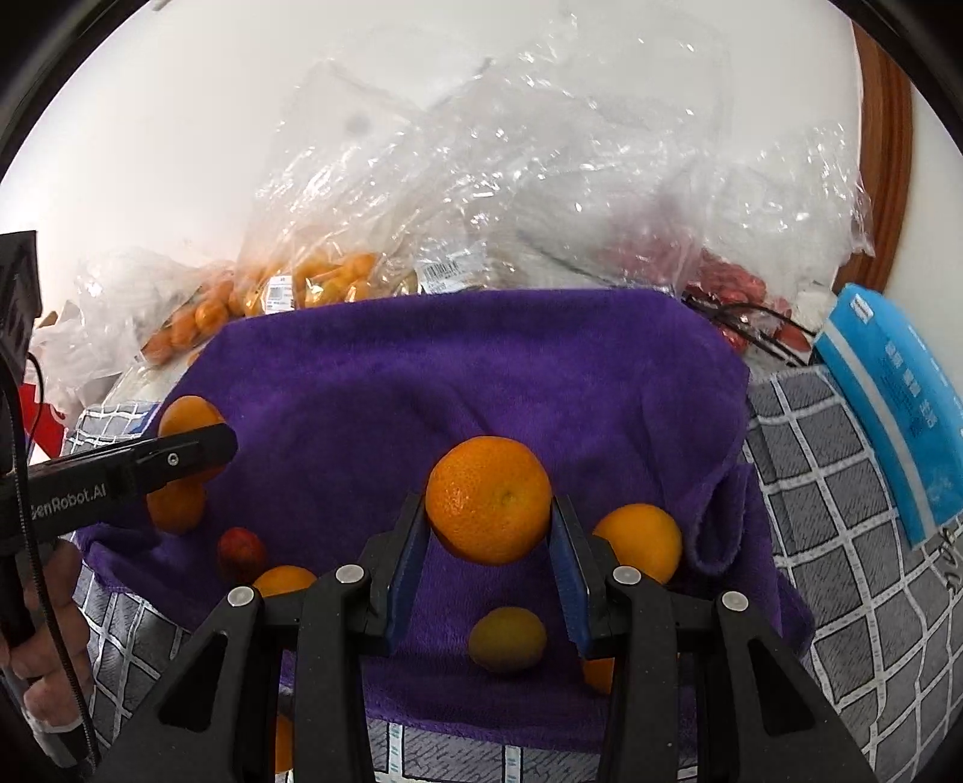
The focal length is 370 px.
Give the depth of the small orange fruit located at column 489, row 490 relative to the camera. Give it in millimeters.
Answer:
In this image, the depth of the small orange fruit located at column 489, row 490 is roughly 102 millimeters.
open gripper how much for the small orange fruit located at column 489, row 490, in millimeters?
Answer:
Edge to edge, the small orange fruit located at column 489, row 490 spans 37 millimeters.
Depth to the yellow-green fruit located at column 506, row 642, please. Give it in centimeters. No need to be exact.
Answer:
The camera is separated from the yellow-green fruit located at column 506, row 642 by 10 centimeters.
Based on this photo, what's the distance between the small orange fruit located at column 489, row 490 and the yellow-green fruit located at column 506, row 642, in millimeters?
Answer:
The distance from the small orange fruit located at column 489, row 490 to the yellow-green fruit located at column 506, row 642 is 50 millimeters.
